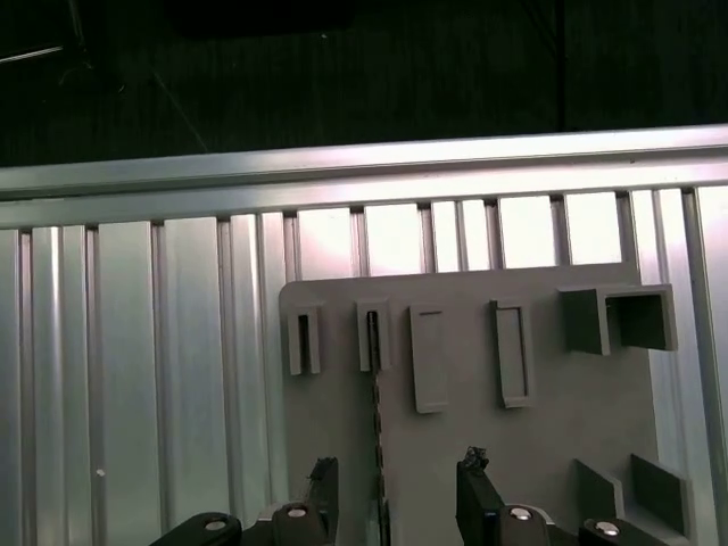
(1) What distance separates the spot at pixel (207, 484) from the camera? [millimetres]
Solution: Approximately 255 millimetres.
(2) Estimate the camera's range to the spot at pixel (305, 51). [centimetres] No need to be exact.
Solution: 105 centimetres, roughly.
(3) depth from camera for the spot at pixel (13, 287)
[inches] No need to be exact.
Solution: The spot at pixel (13, 287) sits about 10 inches away.
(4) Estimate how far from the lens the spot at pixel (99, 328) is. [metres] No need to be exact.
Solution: 0.26 metres from the camera.
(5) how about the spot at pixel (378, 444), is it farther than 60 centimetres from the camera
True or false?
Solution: false
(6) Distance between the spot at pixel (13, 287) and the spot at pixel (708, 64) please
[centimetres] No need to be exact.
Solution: They're about 141 centimetres apart.
